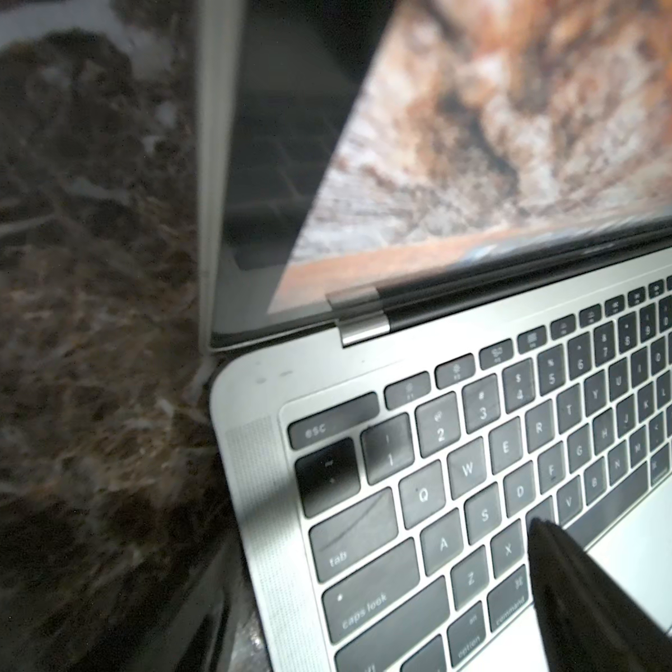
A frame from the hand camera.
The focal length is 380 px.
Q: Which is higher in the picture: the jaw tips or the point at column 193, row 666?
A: The jaw tips.
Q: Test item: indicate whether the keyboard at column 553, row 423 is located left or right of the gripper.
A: right
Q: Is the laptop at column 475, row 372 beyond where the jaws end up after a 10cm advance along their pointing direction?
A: No.
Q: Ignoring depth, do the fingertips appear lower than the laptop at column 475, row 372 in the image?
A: Yes.
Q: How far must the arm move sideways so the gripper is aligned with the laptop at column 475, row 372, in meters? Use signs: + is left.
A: -0.031
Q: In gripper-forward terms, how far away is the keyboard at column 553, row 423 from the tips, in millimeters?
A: 57
